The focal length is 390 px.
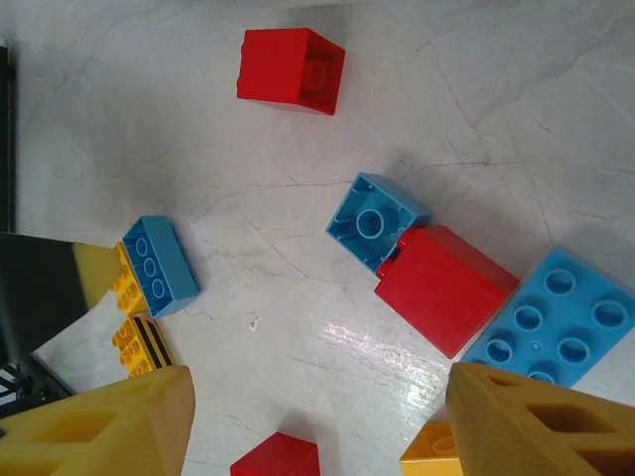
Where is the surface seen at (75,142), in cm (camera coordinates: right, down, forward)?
(-21.8, -8.9, 35.6)

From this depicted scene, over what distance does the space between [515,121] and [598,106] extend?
2.6 cm

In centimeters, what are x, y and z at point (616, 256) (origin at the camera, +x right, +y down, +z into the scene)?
(10.7, 0.6, 13.6)

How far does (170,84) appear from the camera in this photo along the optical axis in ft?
0.88

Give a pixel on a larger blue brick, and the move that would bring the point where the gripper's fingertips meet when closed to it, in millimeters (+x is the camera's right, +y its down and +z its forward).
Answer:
[556, 317], offset (81, -8, 38)

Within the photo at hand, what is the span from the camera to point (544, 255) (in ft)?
0.49

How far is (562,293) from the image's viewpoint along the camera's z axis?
5.02 inches

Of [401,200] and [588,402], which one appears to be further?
[401,200]

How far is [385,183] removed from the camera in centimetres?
16.9

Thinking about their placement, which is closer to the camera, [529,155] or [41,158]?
[529,155]

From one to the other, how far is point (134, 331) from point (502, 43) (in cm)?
28.7

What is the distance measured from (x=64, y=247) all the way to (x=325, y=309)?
13.4cm

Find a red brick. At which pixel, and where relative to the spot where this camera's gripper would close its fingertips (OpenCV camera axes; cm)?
(446, 288), offset (4.7, -1.8, 4.7)

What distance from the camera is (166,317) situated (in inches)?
11.60

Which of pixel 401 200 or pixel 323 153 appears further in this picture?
pixel 323 153

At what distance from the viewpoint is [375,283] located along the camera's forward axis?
0.19m

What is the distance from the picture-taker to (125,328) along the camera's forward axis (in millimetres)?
287

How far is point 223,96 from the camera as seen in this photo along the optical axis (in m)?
0.24

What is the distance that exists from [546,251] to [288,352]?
0.14 m

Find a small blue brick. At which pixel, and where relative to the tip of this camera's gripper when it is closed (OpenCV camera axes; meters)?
(372, 218), offset (0.025, -0.044, 0.077)
